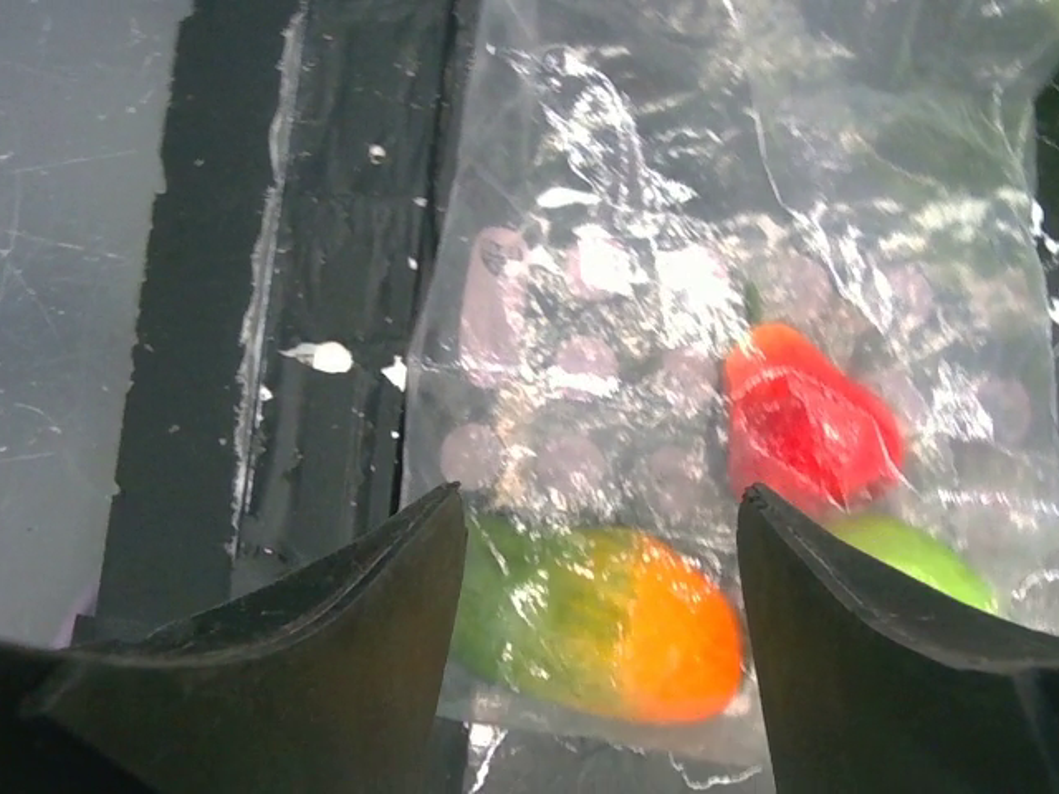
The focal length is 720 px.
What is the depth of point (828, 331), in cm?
28.7
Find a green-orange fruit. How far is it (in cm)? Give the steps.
Pixel: (594, 621)
Edge pixels: (590, 711), (615, 527)
Size in pixels = √((615 − 590)² + (711 − 527)²) = 186 px
Actual size ≈ 5.9 cm
Distance = focal length × actual size / size in pixels = 720 × 5.9 / 186 = 22.8 cm
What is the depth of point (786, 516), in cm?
12.1
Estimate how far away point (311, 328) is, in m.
0.301
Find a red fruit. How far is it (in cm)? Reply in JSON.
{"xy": [814, 429], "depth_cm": 23.0}
